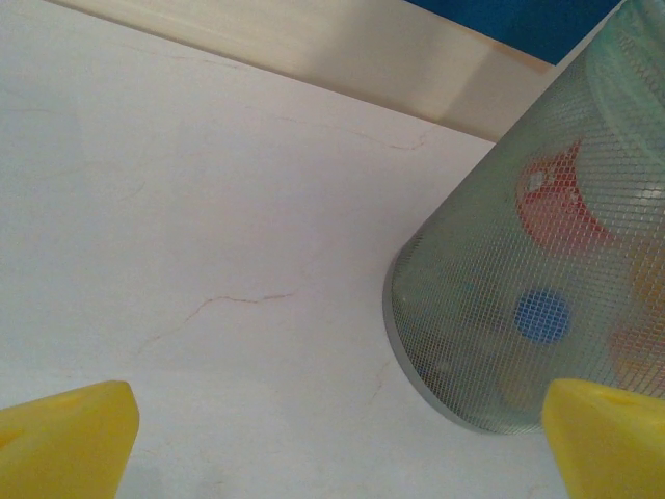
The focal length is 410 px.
which farther point (575, 186) vs point (64, 230):
point (64, 230)
point (491, 227) depth from viewpoint (cm):
26.5
farther object (point (578, 390) | point (561, 267)):
point (561, 267)
range to point (395, 458) (cm):
32.0
point (166, 229) z-depth (cm):
33.8
point (166, 229) to point (561, 267) dist (cm):
28.7
true distance point (578, 390) to point (395, 458) (cm):
27.4
